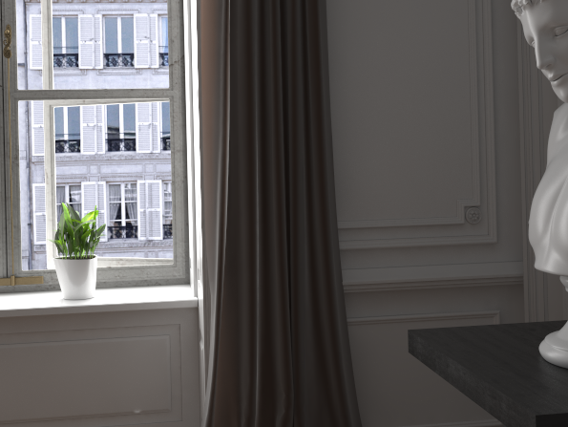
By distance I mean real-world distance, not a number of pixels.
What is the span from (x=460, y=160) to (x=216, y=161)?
0.89 meters

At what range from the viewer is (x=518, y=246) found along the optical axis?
3.05 meters

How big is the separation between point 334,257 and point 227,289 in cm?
38

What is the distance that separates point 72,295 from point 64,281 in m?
0.06

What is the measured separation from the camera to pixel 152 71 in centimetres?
626

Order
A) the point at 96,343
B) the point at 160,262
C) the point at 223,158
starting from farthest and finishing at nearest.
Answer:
the point at 160,262, the point at 96,343, the point at 223,158

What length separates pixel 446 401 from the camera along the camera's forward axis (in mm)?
3031

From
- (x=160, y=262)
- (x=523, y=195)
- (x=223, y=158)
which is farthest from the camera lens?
(x=160, y=262)

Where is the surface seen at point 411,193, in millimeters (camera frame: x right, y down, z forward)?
(450, -71, 2971)

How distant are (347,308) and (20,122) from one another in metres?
3.96

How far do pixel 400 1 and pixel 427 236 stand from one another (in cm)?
83

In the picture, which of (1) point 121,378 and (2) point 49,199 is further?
(2) point 49,199

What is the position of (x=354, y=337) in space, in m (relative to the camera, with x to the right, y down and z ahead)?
(0.24, 0.43, 2.97)

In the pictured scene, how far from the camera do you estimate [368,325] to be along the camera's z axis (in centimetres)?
297

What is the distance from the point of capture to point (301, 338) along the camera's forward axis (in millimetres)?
2761

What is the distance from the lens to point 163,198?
6330mm

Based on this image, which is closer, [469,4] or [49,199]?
[469,4]

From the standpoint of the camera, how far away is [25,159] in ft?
20.2

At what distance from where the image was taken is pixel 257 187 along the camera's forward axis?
273 centimetres

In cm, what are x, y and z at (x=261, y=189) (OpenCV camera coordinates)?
(-8, -8, 278)

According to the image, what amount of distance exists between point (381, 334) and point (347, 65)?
94cm

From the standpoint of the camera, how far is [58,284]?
3.46 m

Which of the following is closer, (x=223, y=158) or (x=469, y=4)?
(x=223, y=158)
